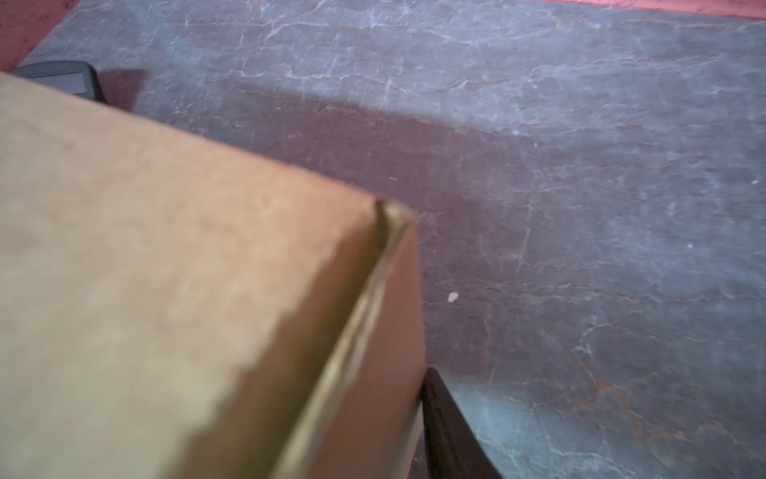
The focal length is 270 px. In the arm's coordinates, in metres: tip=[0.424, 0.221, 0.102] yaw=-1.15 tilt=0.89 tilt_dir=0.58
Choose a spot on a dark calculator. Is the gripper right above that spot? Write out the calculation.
Dark calculator: at (62, 79)
Going straight down, the gripper lands at: (402, 372)
Error right in the image ≈ -0.347 m
Error up in the image ≈ 0.265 m
Image right, in the arm's axes = (cos(yaw), sin(yaw)) = (cos(-1.15), sin(-1.15)) = (0.408, -0.913)
Image up, in the arm's axes = (-sin(yaw), cos(yaw)) = (0.913, 0.408)
Move = error right · image right + error up · image up = -0.347 · (0.408, -0.913) + 0.265 · (0.913, 0.408) = (0.100, 0.425) m
New position = tip + move = (0.424, 0.221) + (0.100, 0.425) = (0.524, 0.646) m
Distance to move = √(0.100² + 0.425²) = 0.437 m
Lined up (within 0.02 m)? 0.437 ≥ 0.02, so no
